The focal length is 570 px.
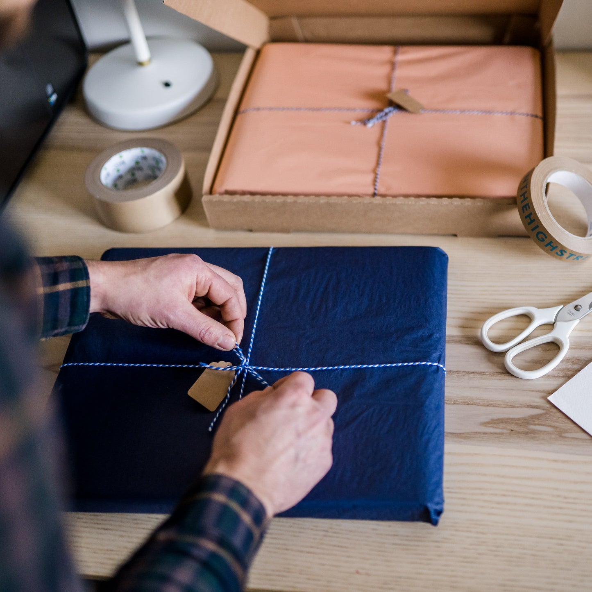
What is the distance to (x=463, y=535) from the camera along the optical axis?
55 cm

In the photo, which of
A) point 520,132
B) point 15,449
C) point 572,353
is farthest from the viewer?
point 520,132

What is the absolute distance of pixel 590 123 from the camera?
0.88m

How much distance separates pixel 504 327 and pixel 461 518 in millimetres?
239

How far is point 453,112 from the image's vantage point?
84 centimetres

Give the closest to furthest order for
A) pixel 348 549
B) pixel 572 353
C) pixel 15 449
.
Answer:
pixel 15 449 < pixel 348 549 < pixel 572 353

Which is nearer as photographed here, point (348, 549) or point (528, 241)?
point (348, 549)

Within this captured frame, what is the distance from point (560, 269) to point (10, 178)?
79 centimetres

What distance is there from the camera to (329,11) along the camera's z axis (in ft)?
3.15

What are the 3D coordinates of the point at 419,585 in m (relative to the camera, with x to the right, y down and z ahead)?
(0.11, 0.27, 0.53)

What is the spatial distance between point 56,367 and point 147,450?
0.21m

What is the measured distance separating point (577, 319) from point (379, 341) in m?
0.23

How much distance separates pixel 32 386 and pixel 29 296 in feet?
0.39

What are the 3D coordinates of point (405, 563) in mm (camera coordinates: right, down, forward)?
(104, 254, 541)

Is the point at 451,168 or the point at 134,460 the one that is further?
the point at 451,168

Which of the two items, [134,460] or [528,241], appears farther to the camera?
[528,241]

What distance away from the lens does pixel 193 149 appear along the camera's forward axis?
954 mm

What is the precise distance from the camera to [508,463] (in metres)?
0.59

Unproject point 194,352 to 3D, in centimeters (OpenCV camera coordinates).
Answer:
(-12, 7, 67)

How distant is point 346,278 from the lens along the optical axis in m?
0.71

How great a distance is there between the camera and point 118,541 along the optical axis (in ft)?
1.90

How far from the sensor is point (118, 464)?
0.60m

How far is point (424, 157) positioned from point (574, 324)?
30 cm
